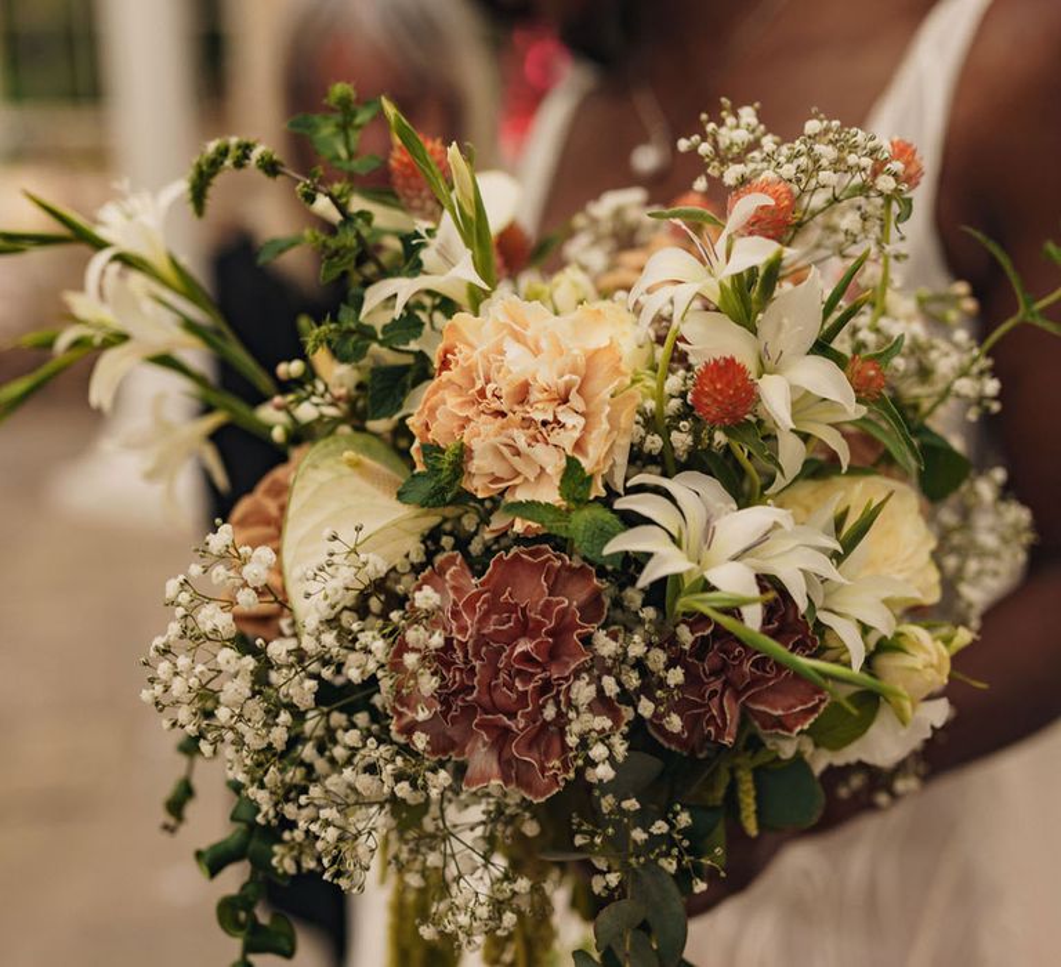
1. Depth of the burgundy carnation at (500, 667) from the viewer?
About 21.5 in
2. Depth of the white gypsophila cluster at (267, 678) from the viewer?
About 23.1 in
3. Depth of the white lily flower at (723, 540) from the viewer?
About 21.0 in
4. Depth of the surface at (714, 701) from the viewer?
About 22.0 in
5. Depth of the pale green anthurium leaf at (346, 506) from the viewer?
About 22.7 in
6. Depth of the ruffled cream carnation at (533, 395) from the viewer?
About 21.5 in
